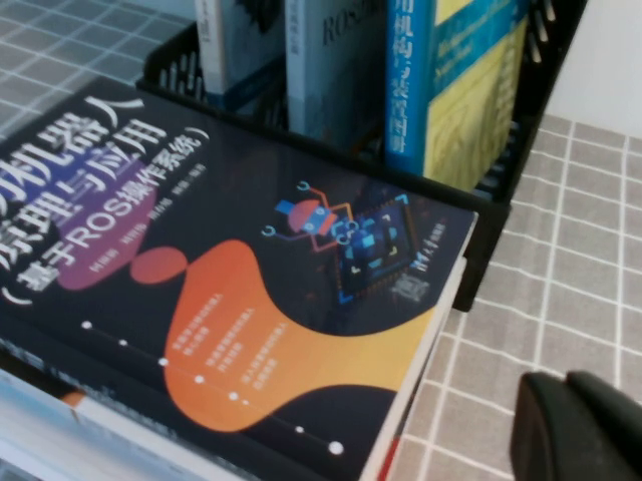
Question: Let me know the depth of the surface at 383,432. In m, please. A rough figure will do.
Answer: The camera is 0.23 m from the surface at 383,432.

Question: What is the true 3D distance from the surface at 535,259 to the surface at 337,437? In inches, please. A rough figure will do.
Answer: It comes to 11 in.

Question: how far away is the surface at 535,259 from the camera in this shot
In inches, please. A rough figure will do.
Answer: Close to 17 in.

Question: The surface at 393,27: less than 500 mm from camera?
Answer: Yes.

